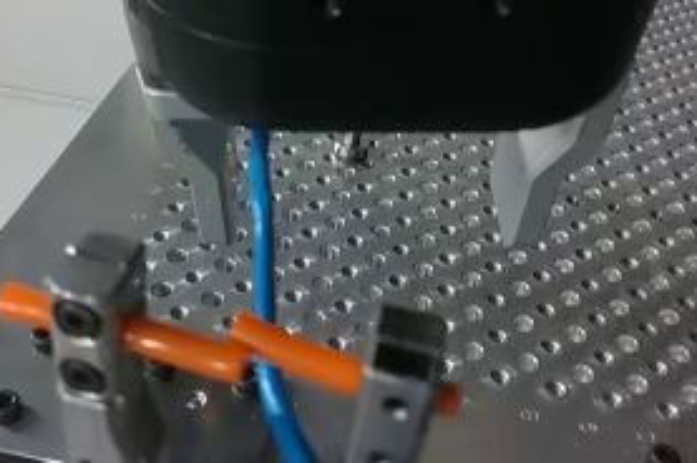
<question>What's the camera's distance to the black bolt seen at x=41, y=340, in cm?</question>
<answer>26.4</answer>
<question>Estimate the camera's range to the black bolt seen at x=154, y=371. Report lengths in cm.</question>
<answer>25.7</answer>
